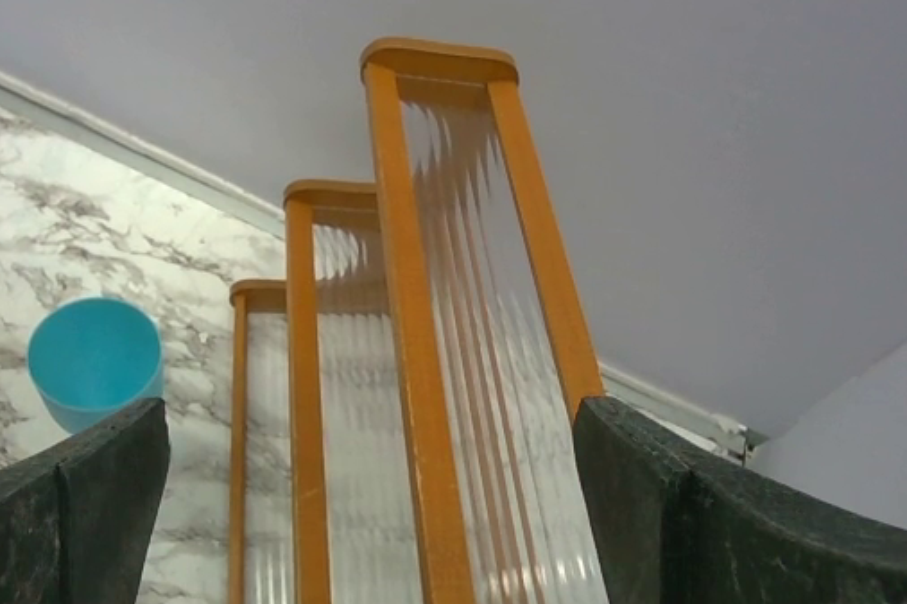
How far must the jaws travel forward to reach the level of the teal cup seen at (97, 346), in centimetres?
22.2 centimetres.
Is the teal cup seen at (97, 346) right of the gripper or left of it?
Left.
